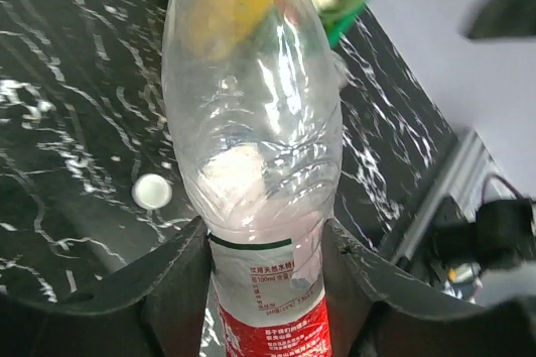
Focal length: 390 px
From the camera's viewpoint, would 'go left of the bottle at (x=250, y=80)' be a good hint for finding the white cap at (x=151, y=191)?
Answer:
Yes
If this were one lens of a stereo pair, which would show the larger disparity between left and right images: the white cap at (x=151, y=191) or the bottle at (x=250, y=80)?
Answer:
The bottle
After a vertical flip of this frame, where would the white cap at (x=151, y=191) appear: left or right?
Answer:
Left
